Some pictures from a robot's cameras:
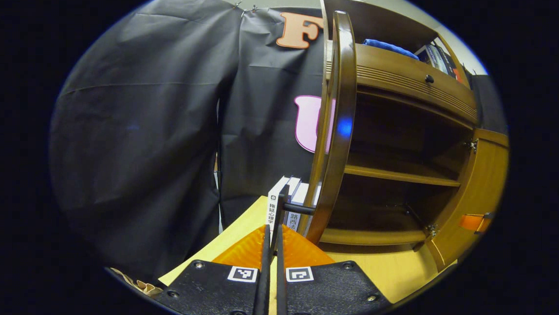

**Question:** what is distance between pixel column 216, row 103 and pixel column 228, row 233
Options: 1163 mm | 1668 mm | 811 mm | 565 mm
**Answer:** 565 mm

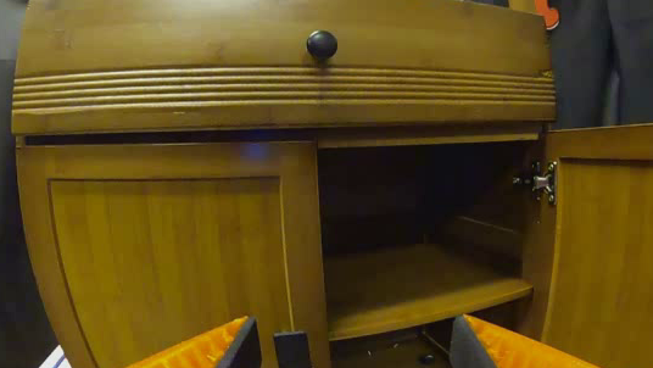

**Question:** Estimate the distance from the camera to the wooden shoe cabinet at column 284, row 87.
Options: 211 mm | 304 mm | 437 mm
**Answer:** 304 mm

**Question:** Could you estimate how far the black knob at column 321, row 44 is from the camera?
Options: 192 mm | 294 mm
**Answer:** 294 mm

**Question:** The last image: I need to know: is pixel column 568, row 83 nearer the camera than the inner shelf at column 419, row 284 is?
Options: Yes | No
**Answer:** No

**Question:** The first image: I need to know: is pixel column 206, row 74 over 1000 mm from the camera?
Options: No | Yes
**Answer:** No

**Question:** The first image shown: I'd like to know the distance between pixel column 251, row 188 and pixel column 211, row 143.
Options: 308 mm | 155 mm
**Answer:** 308 mm

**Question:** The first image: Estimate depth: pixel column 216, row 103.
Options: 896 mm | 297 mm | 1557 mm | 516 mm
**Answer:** 516 mm

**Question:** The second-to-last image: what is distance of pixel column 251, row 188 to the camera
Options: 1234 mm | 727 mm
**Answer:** 727 mm

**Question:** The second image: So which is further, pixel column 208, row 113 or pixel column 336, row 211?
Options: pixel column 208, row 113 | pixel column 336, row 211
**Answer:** pixel column 336, row 211

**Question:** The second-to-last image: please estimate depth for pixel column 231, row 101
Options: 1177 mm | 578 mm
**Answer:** 578 mm

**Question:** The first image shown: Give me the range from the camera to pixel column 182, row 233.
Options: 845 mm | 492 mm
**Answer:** 492 mm

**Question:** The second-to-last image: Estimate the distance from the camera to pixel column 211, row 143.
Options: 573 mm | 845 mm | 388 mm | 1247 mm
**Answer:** 573 mm

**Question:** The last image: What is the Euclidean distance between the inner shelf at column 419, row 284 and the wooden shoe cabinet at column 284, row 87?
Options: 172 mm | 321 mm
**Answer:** 321 mm

